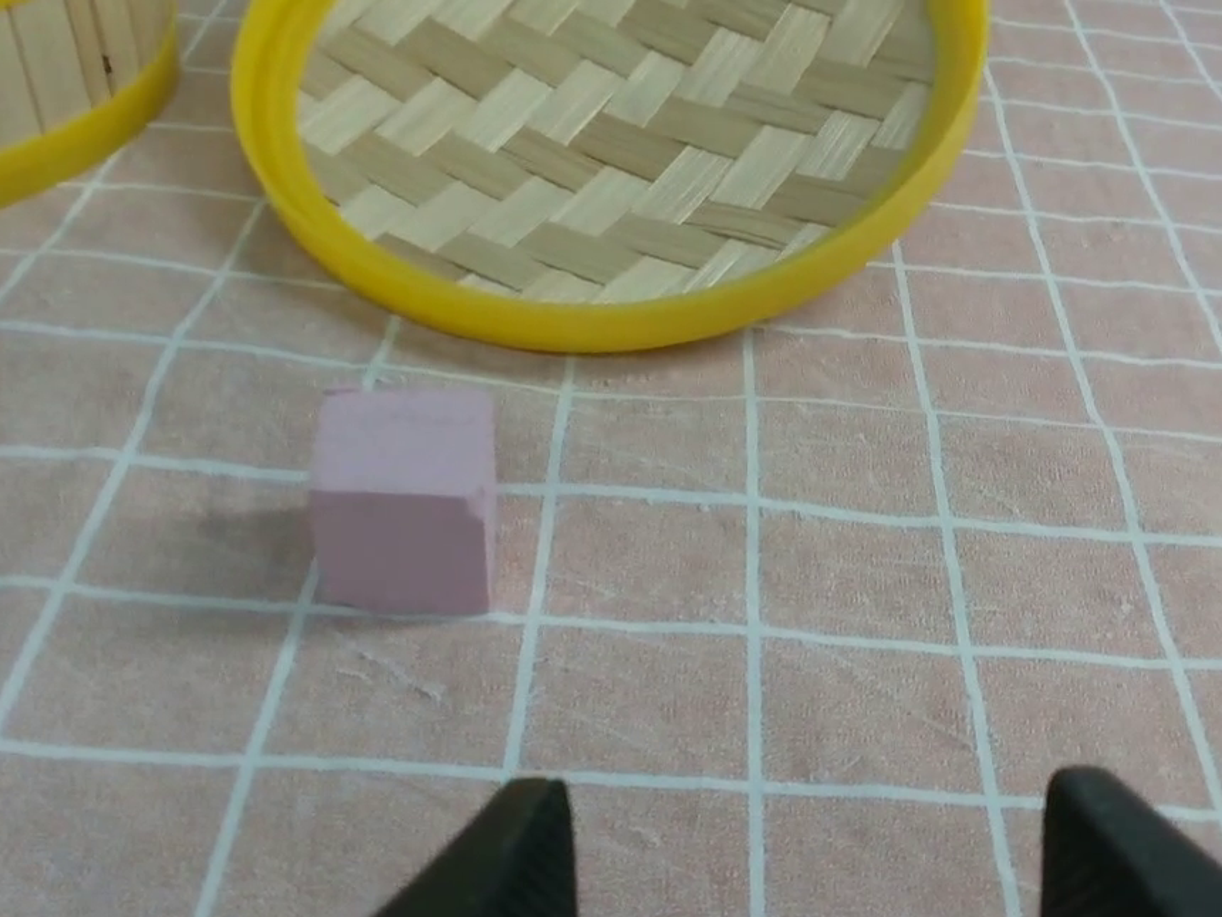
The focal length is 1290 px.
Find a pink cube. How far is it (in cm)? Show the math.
Location: (402, 459)
Edges: (403, 390), (403, 613)
Span in pixels = 613 - 390 = 223 px
Physical span ≈ 4.7 cm
Distance = focal length * physical span / span in pixels = 1290 * 4.7 / 223 = 27.2 cm
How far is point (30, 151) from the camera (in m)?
0.370
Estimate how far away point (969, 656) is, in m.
0.285
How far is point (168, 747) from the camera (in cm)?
24.6
